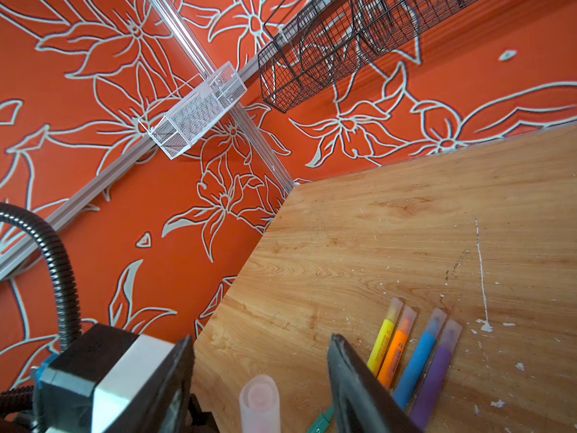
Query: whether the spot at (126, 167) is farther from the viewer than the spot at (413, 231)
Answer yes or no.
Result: Yes
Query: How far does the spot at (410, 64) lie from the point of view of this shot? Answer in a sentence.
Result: In camera coordinates, the spot at (410, 64) has a depth of 518 millimetres.
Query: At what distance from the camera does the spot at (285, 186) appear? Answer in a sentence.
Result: Relative to the camera, the spot at (285, 186) sits at a depth of 933 millimetres.
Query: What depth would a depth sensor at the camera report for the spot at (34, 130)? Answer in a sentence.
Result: The spot at (34, 130) is at a depth of 451 millimetres.
